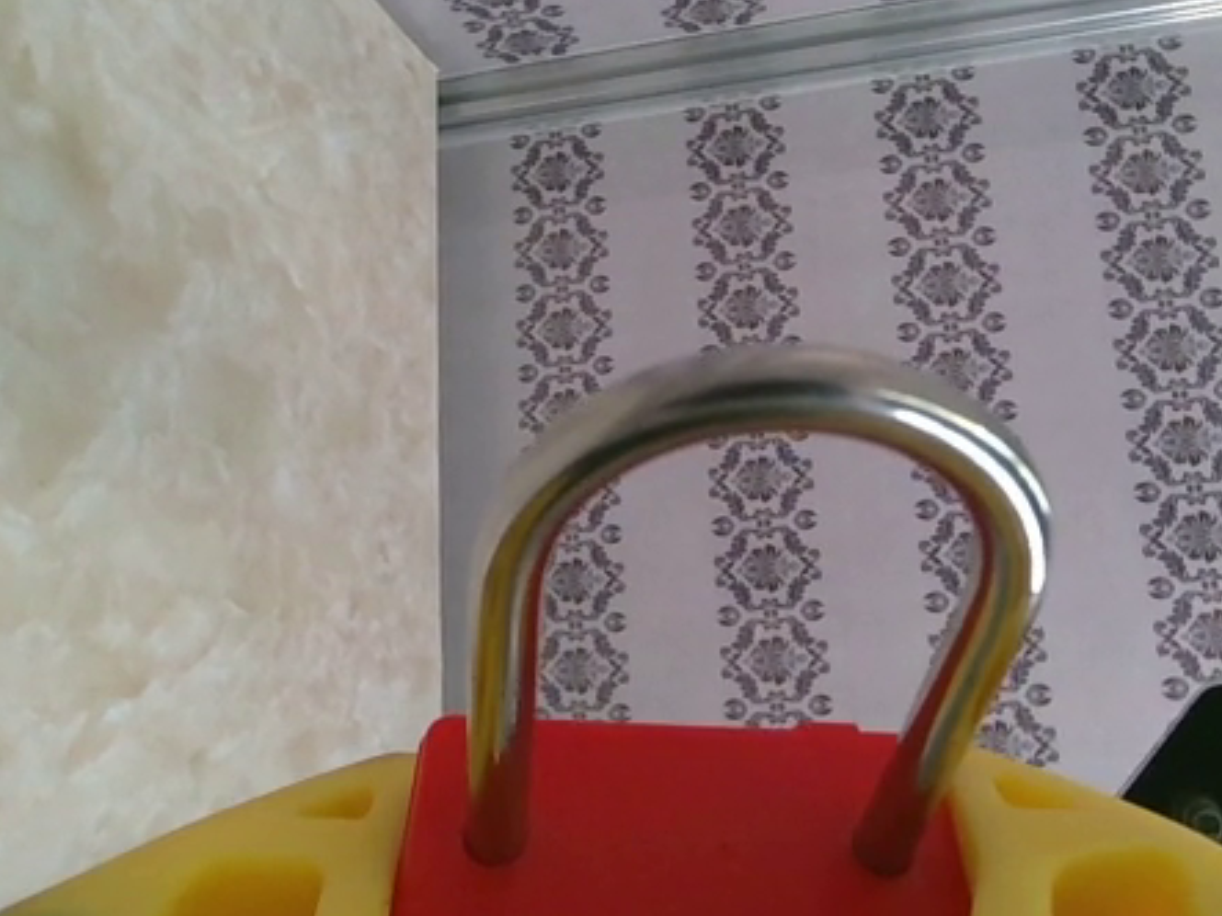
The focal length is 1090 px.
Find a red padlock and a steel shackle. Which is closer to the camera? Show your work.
Red padlock: pixel (690, 914), depth ≈ 7.2 cm
Steel shackle: pixel (746, 390), depth ≈ 5.0 cm
Comparison: 5.0 < 7.2
Closer: steel shackle
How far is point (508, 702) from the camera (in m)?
0.07
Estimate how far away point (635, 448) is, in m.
0.05
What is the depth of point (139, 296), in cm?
43.4
